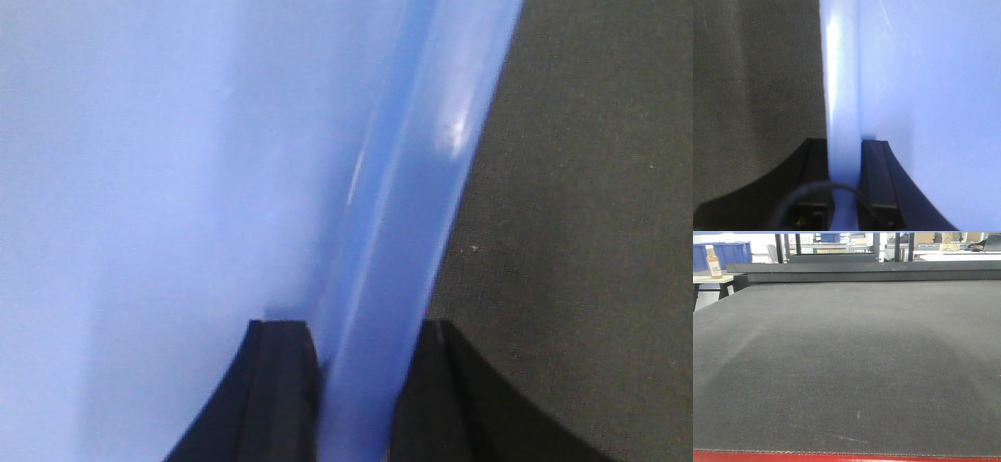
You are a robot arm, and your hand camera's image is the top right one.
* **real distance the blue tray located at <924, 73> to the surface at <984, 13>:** 4.6 centimetres
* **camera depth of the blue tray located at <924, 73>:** 13.9 centimetres
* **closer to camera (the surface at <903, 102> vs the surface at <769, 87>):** The surface at <903, 102>
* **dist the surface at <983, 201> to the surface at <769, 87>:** 24.8 centimetres
